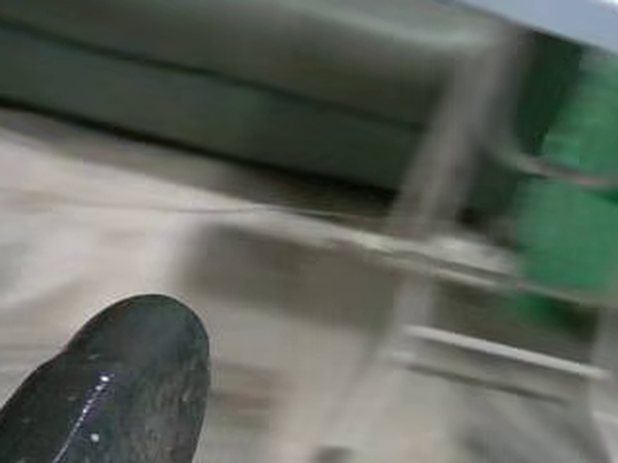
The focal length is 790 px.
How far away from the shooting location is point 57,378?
0.252 feet

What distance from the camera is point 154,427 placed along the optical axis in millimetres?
82

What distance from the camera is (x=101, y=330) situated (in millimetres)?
88

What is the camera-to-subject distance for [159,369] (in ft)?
0.275

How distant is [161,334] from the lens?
0.294 feet
